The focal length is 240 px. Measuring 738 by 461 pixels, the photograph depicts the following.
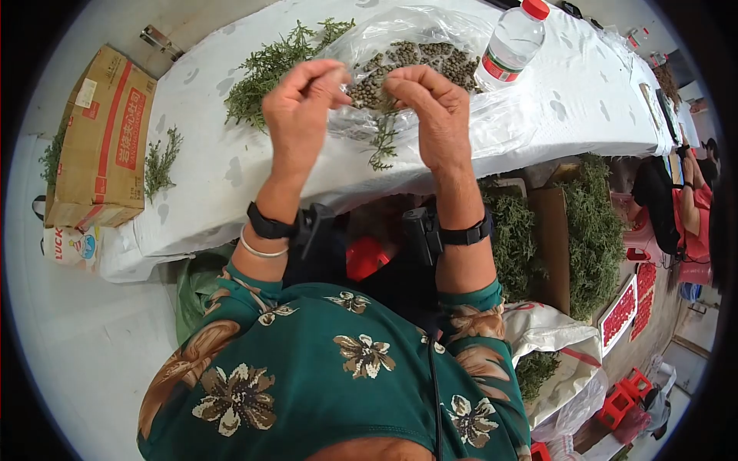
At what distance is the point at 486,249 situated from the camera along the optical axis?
0.27 meters

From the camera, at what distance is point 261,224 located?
0.799 feet

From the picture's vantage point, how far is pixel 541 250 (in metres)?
0.73

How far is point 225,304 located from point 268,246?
9.0 centimetres

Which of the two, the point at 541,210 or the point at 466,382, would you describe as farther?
the point at 541,210

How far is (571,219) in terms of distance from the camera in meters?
0.51

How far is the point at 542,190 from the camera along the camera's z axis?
0.64 meters

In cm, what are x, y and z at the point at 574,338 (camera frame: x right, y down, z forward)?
(57.3, 28.5, 41.1)

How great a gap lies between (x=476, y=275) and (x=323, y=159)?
27.0 cm

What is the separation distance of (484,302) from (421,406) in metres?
0.18

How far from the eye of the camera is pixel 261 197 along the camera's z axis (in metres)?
0.23

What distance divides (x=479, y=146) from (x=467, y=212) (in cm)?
15.8

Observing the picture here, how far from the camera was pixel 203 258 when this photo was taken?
2.457ft

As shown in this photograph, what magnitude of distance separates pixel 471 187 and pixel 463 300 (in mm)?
162

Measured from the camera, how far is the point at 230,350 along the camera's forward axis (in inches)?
6.48

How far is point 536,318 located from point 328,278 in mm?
610

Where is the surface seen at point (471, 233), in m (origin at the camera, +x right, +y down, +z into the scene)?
(0.118, -0.002, 0.249)

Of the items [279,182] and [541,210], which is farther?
[541,210]

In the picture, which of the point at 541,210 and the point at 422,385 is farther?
the point at 541,210

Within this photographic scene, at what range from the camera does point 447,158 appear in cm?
19.8

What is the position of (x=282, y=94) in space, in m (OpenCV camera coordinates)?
(-0.073, -0.122, 0.168)
